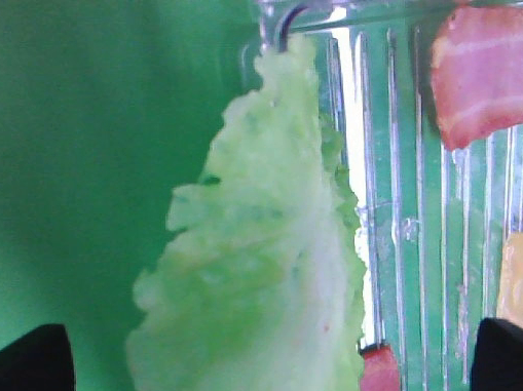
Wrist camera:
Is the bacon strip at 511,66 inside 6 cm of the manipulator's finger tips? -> No.
